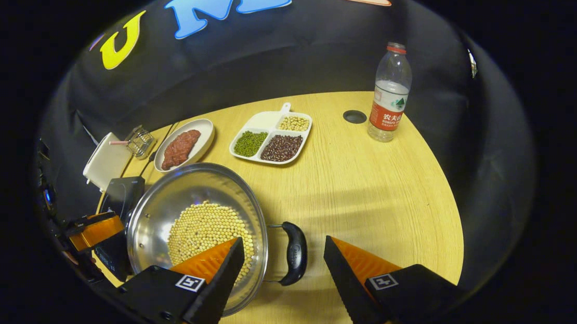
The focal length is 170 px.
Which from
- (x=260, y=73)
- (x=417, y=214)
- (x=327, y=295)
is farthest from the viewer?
(x=260, y=73)

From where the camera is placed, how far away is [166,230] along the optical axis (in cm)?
23.3

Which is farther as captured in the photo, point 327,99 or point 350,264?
point 327,99

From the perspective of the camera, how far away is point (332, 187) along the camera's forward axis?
0.823 ft

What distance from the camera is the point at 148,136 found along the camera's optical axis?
449 millimetres

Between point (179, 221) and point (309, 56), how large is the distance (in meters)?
0.543

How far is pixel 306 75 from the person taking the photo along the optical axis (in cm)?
42.2

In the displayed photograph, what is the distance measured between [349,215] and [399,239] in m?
0.088

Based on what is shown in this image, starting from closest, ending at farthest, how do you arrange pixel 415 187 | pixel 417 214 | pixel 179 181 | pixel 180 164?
pixel 417 214 → pixel 415 187 → pixel 179 181 → pixel 180 164

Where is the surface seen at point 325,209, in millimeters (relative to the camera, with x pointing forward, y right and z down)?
(228, 54, 77)

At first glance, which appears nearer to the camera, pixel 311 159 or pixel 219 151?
pixel 311 159

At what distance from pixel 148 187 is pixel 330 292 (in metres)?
0.495

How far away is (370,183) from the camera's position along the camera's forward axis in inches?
9.50

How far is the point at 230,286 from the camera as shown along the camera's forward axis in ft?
0.260

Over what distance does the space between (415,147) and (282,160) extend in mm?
276

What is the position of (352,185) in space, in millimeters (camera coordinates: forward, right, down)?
(246, 101, 41)

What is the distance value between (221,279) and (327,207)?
0.612ft

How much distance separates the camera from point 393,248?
0.536ft

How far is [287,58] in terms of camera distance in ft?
1.242

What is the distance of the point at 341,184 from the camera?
0.825 ft

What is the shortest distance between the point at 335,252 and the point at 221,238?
19.7 centimetres

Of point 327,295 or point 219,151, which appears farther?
point 219,151

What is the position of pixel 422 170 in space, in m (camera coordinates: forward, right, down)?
(0.234, 0.247, 0.012)
